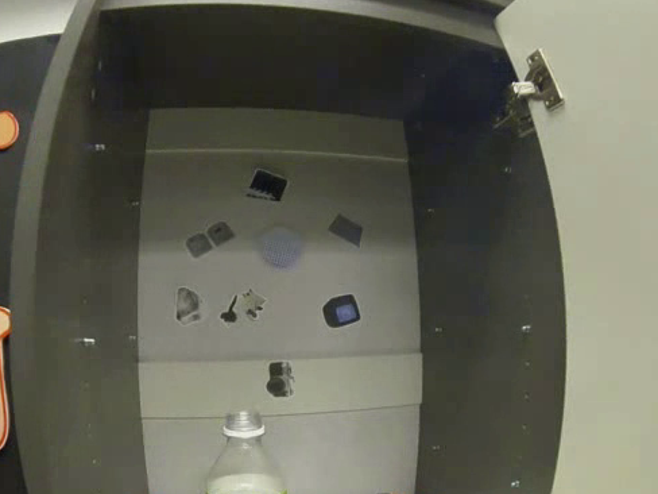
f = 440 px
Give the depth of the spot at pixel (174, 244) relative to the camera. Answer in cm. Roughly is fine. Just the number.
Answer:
52
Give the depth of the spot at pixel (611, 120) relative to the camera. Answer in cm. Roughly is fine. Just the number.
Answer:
24
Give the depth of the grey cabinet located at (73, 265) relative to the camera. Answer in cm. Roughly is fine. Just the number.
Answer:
26
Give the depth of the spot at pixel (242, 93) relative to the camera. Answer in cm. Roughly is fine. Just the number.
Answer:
52
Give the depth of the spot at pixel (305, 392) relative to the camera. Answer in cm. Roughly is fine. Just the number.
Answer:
50
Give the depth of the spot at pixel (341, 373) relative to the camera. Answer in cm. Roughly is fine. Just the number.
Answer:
52
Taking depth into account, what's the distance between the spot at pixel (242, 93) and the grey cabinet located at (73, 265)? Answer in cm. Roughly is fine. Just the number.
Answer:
36
